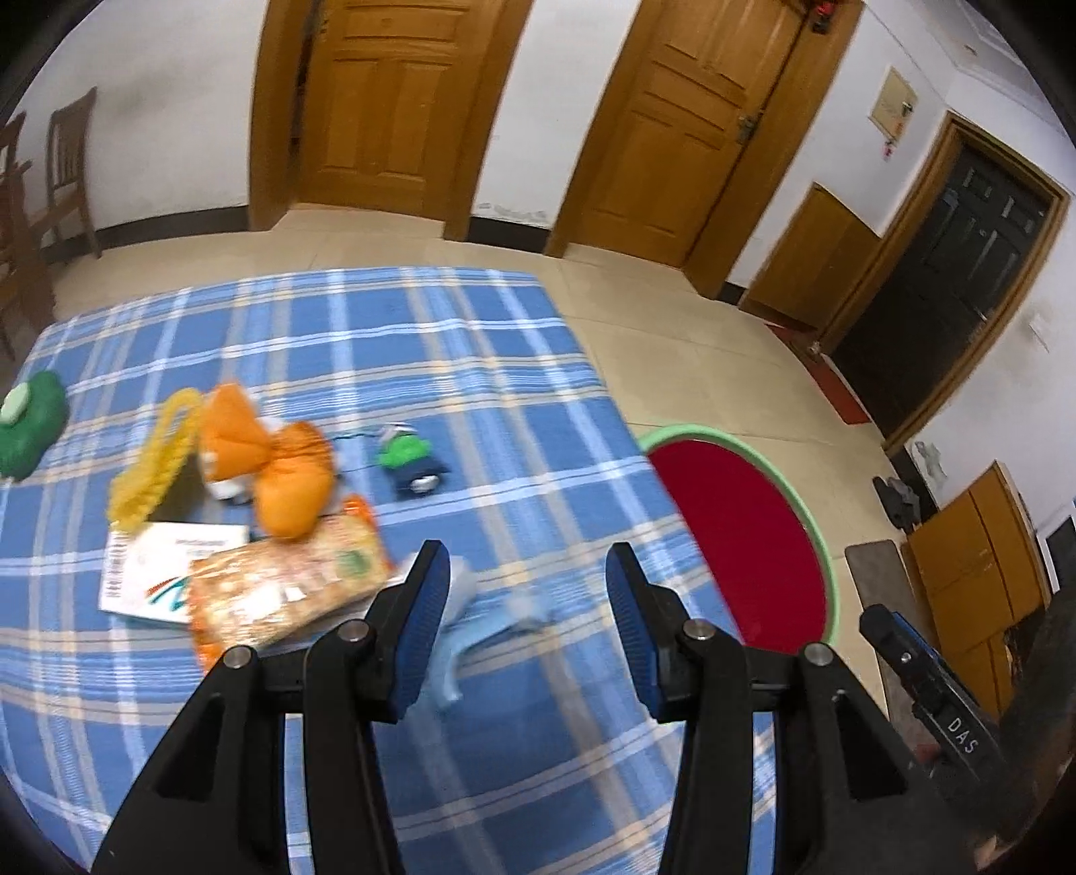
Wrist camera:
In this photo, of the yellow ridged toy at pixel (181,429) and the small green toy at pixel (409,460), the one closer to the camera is the yellow ridged toy.
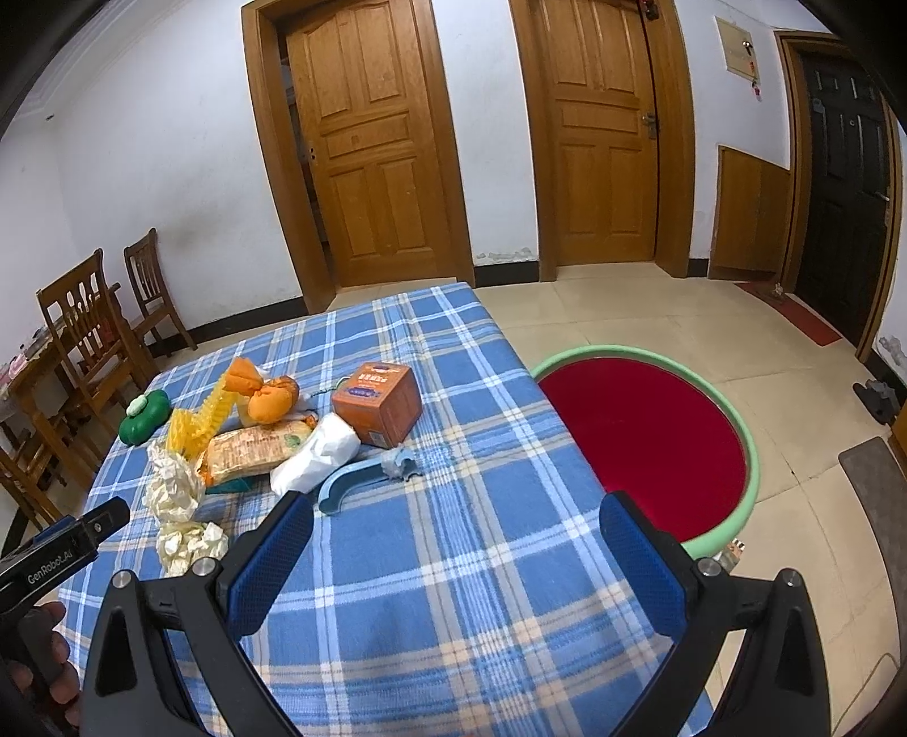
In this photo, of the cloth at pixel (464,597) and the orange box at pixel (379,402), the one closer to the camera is the cloth.
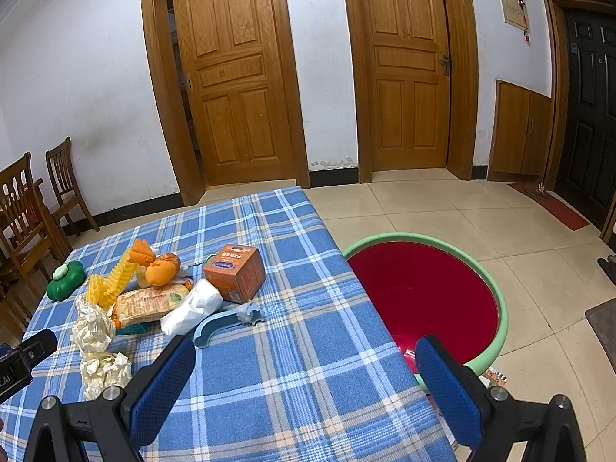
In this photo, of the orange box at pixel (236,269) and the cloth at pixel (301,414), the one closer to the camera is the cloth.
